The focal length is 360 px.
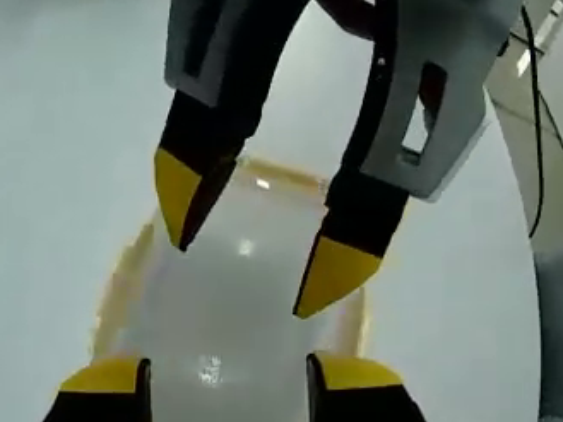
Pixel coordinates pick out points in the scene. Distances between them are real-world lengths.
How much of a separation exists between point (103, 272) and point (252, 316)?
100 millimetres

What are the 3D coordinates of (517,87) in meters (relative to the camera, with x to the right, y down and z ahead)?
(1.743, -0.837, 2.100)

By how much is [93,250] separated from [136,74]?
0.590ft

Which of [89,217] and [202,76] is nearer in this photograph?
[202,76]

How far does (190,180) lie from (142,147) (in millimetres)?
167

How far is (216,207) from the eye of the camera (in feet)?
0.836

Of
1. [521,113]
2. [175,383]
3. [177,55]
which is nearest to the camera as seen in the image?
[177,55]

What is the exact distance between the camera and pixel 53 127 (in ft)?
0.840

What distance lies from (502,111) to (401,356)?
2.181 m

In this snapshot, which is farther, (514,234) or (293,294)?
(514,234)

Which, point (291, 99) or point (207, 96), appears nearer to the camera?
point (207, 96)

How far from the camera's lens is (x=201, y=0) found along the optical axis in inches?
3.55

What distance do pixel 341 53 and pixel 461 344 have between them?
32.5cm

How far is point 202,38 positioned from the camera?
9.7cm

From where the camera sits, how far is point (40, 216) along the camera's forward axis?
8.55 inches

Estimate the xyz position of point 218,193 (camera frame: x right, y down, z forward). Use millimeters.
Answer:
(-25, -7, 144)

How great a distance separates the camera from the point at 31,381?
0.164 meters

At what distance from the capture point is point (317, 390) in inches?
3.57

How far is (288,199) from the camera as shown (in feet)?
0.894

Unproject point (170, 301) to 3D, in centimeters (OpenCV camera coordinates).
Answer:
(-6.8, 5.8, 21.5)

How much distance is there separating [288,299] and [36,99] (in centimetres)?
27.9

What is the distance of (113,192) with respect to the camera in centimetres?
24.1

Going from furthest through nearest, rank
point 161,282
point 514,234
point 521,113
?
point 521,113 → point 514,234 → point 161,282
